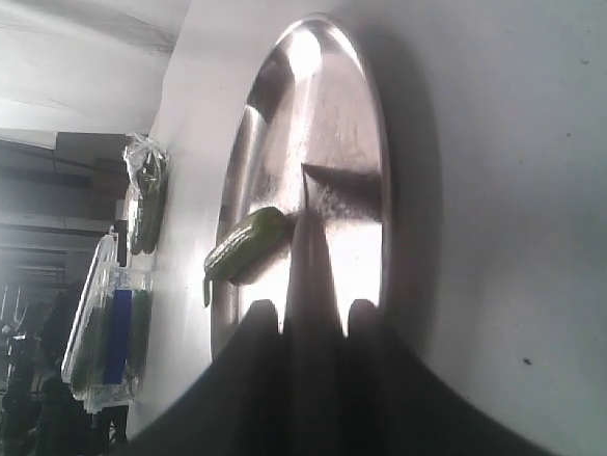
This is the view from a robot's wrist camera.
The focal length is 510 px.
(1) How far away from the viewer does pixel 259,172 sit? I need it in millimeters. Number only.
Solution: 363
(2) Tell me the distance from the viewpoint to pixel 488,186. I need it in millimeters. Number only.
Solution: 155
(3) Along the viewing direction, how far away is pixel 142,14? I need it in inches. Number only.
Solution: 42.8
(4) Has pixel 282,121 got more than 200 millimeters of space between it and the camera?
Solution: Yes
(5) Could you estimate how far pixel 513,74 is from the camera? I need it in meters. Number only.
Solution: 0.153
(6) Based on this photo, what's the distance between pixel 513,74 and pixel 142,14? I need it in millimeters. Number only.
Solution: 1099
